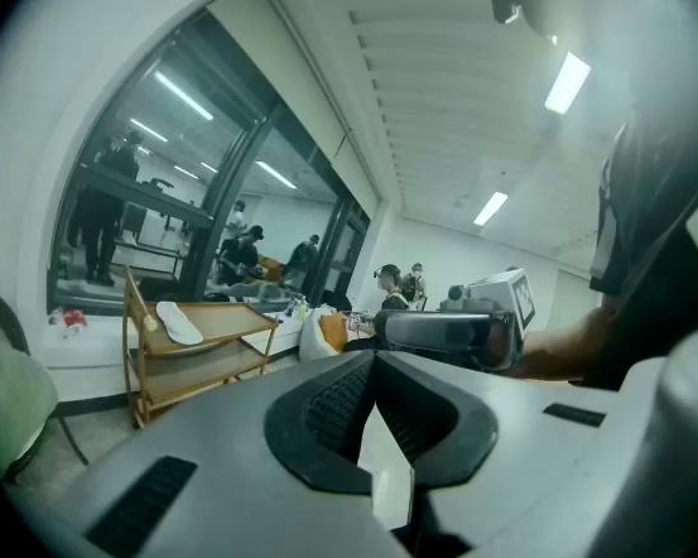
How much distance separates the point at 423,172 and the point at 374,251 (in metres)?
1.66

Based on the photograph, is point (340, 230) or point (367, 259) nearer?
point (340, 230)

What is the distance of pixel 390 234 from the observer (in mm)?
4048

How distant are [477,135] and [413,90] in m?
0.88

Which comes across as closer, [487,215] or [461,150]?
[461,150]

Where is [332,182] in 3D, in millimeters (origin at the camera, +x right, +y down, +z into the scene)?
(-241, -1302, 2389)

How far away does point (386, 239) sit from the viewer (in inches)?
156.13

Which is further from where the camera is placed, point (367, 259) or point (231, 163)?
point (367, 259)

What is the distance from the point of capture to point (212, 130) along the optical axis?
917mm

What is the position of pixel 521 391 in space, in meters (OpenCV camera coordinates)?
(0.060, 0.043, 0.048)

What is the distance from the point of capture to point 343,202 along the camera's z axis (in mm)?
2728

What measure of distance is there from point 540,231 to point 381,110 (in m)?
3.53

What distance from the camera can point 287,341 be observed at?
186.6 cm

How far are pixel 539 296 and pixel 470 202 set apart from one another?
263.0 cm

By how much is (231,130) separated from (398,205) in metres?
3.51

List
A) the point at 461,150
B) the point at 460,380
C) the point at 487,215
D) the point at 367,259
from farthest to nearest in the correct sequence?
the point at 367,259
the point at 487,215
the point at 461,150
the point at 460,380

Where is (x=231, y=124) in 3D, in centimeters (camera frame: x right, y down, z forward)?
(-86.6, -106.2, 99.8)

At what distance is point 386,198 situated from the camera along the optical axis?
349.2cm

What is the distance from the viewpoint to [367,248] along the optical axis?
3.52 m

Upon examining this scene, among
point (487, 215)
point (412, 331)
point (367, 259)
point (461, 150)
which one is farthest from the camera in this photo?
point (367, 259)

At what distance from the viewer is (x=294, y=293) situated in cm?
260.5

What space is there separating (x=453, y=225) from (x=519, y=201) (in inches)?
63.27

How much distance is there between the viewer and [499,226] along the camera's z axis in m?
3.08
